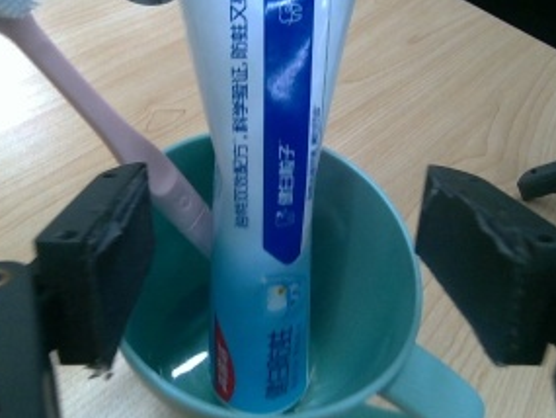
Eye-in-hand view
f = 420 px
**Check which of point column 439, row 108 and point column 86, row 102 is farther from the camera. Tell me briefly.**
My answer is point column 439, row 108.

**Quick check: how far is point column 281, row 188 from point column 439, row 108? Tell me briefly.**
Looks like 25.9 centimetres.

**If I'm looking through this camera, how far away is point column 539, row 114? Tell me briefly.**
Point column 539, row 114 sits about 33.9 centimetres away.

